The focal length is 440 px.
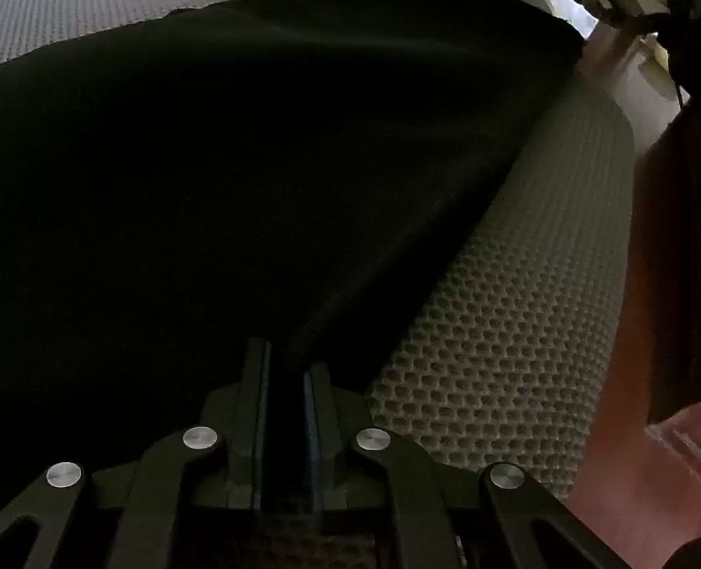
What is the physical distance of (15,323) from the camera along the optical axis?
0.330ft

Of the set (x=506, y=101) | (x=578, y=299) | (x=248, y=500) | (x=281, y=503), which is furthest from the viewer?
(x=506, y=101)

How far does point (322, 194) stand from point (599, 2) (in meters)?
0.267

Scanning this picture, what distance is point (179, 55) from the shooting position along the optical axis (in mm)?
145

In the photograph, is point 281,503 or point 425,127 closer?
point 281,503

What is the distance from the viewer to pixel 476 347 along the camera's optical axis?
15.7 centimetres

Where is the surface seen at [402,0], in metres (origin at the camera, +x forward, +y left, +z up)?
(0.260, -0.044, 0.195)

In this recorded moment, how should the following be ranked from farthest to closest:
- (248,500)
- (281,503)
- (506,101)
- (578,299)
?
(506,101) → (578,299) → (281,503) → (248,500)

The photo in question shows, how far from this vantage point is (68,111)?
0.400ft

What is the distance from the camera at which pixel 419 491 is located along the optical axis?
69 mm

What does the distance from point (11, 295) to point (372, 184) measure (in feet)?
0.447

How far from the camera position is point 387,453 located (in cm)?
7.9

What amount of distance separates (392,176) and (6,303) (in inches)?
5.86

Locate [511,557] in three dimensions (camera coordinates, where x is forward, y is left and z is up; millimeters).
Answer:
(56, -27, -43)

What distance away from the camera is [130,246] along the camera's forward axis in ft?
0.413

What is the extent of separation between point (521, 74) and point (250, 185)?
0.700ft

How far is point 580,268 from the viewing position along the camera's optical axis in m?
0.192

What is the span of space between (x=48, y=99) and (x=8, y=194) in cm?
3.8

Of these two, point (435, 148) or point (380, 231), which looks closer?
point (380, 231)

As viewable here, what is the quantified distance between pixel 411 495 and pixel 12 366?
4.23 inches

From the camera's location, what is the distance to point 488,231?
183 millimetres

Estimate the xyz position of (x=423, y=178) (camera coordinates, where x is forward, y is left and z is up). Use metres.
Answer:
(0.178, -0.031, 0.043)
